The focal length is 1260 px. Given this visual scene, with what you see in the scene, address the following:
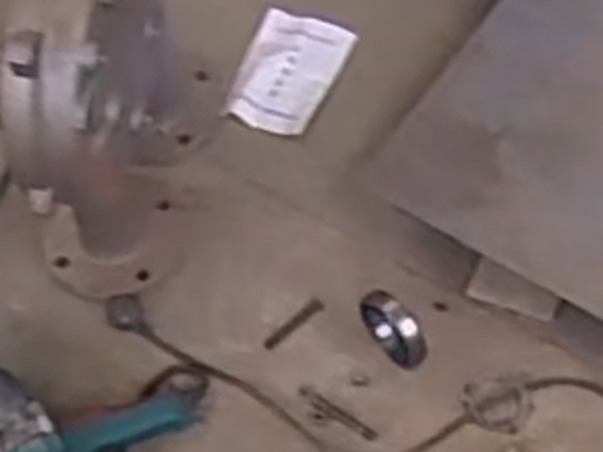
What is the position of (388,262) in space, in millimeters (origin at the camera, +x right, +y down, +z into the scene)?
(104, 44, 1514)

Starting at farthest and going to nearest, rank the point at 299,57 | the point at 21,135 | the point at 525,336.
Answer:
the point at 299,57 → the point at 525,336 → the point at 21,135

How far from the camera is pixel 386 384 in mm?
1410

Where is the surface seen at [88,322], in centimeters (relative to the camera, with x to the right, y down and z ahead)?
(-24.6, 11.1, 144.6)

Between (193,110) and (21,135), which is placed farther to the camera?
(193,110)

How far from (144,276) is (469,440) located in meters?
0.416

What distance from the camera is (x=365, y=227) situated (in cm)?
154.8

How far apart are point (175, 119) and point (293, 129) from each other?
15.2cm

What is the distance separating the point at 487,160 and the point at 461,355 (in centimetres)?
22.5

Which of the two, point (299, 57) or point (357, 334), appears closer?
point (357, 334)

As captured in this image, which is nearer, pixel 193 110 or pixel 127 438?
pixel 127 438

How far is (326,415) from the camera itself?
1396mm

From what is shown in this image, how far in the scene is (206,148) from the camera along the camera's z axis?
1556 mm

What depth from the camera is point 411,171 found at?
1431mm

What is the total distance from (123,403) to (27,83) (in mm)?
379

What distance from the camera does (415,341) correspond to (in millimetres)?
1365

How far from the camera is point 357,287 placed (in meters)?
1.484

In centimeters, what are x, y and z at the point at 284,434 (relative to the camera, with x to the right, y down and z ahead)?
(-1.8, 23.0, 138.6)

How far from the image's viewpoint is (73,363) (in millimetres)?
1431

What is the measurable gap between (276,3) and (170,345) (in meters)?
0.513

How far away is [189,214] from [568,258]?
449 mm

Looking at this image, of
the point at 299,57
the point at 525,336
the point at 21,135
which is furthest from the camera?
the point at 299,57

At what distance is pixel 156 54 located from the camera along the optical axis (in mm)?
1461
